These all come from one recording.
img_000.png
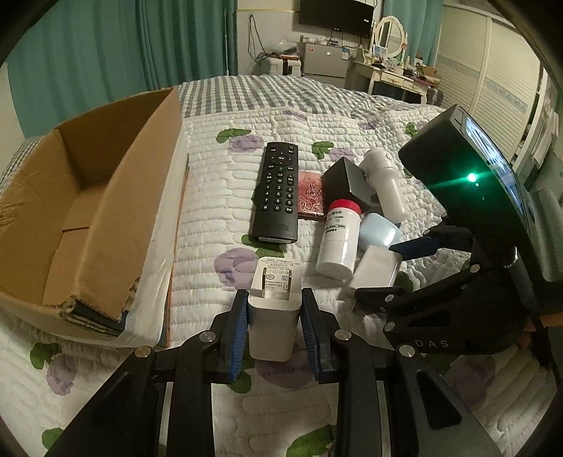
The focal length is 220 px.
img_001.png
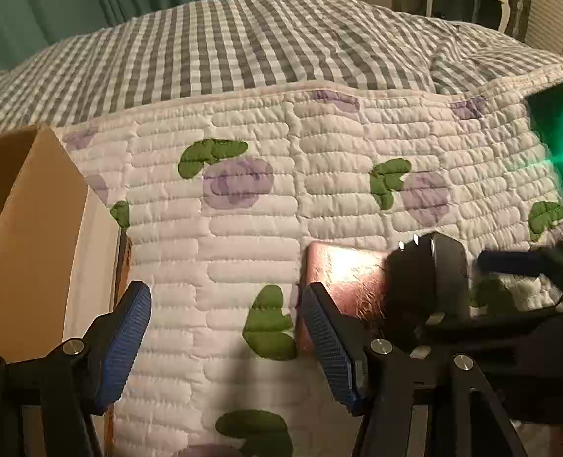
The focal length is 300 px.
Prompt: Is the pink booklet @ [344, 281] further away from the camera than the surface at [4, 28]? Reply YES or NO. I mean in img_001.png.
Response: NO

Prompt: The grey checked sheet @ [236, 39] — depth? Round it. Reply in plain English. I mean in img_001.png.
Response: Its depth is about 28 cm.

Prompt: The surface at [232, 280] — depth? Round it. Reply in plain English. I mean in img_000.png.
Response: Maybe 18 cm.

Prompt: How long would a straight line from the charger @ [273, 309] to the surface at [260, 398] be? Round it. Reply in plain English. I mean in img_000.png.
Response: Straight line: 8 cm.

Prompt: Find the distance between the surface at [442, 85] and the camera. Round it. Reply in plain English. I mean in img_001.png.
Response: Around 26 cm.

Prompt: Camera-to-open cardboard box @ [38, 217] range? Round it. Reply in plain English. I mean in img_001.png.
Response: About 9 cm from the camera.

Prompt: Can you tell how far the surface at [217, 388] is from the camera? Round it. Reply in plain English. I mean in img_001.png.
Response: Somewhere near 15 cm.

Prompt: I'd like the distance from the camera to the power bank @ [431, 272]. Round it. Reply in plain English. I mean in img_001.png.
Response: Close to 15 cm.

